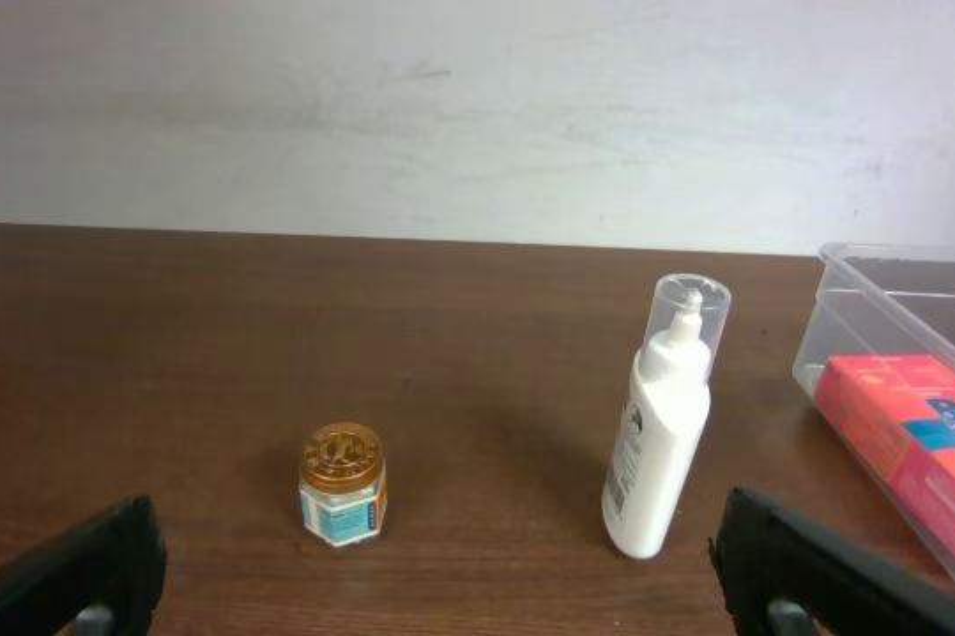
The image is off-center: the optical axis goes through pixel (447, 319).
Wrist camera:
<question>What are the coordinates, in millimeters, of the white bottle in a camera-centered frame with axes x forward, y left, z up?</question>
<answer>[239, -93, -33]</answer>
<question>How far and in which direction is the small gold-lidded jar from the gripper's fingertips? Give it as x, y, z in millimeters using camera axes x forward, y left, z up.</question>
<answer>[171, 47, -47]</answer>
